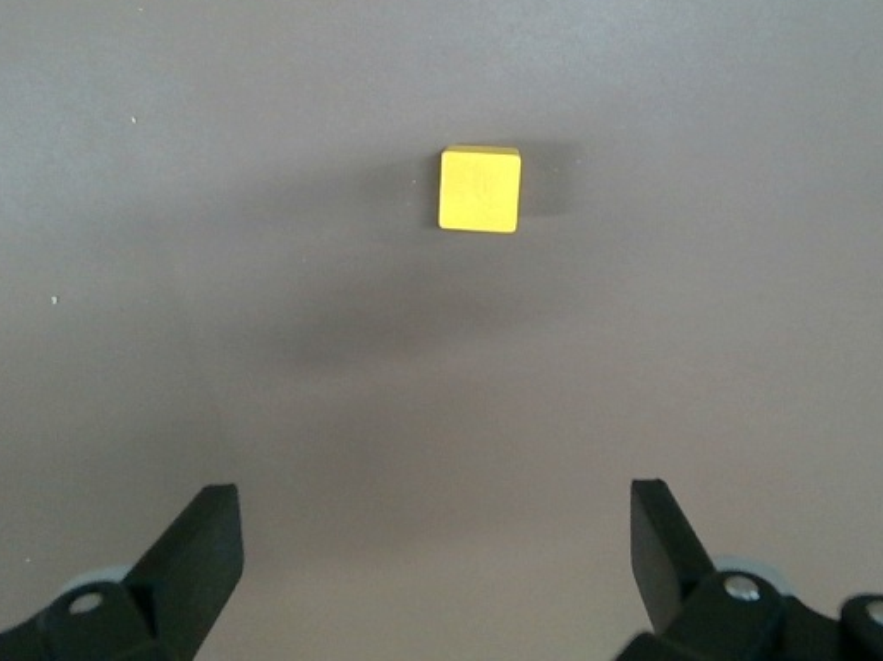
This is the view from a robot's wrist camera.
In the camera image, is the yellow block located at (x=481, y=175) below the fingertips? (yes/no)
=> No
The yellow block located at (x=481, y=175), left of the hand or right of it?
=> Right
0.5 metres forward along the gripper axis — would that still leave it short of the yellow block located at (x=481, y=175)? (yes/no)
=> No
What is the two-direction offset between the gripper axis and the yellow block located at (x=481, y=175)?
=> 0.015 metres to the right / 0.077 metres up
